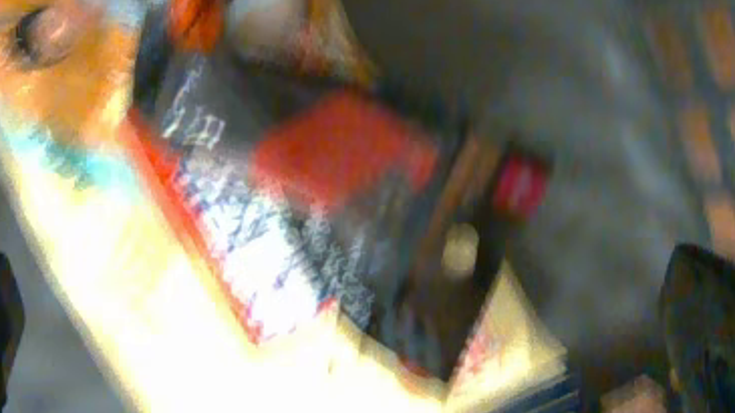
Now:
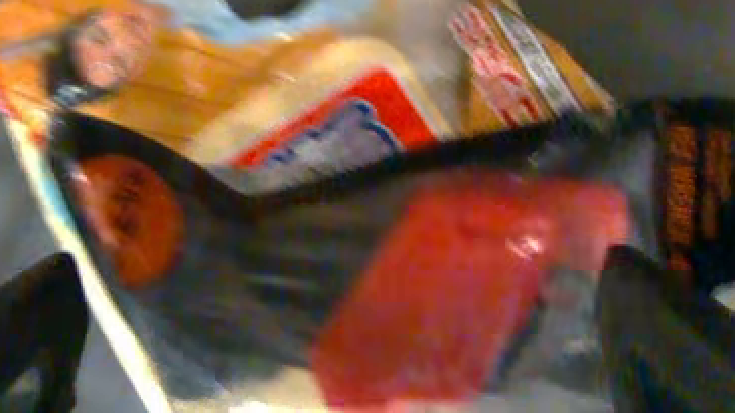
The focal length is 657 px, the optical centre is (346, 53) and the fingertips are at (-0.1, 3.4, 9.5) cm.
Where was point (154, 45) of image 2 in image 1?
[89, 33]
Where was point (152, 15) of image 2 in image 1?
[90, 12]
